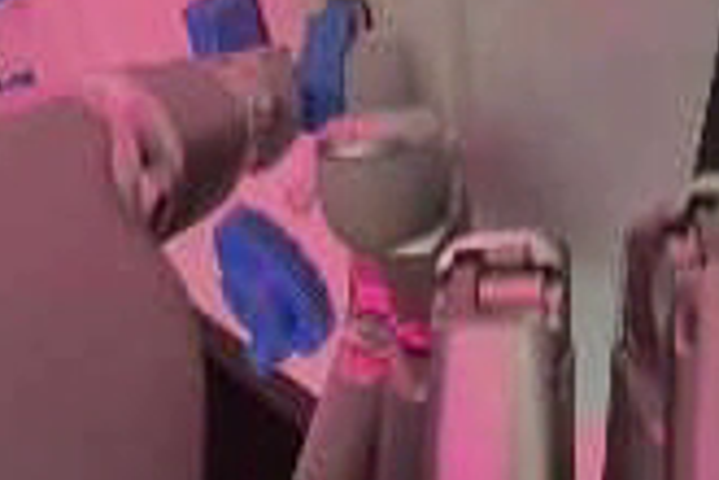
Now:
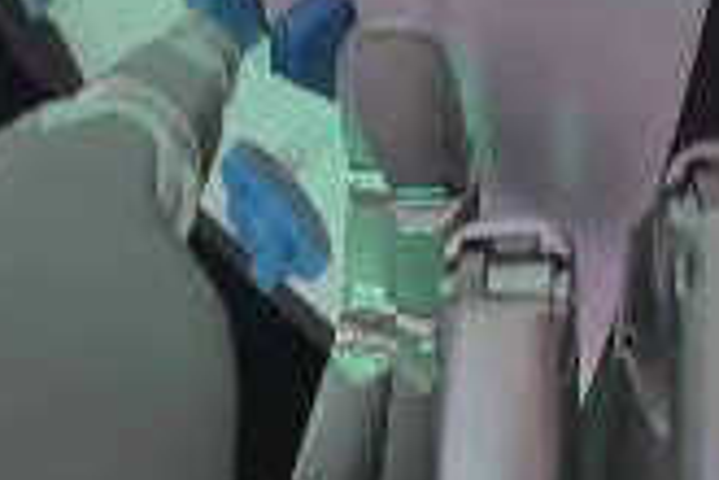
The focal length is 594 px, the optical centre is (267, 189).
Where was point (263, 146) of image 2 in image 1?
[263, 207]
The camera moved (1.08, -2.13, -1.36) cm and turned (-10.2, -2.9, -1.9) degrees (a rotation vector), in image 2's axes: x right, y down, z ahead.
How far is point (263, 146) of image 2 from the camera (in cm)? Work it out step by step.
In image 1: (263, 207)
Lens distortion: too large to triangulate
Depth by eye ~ 24.6 cm
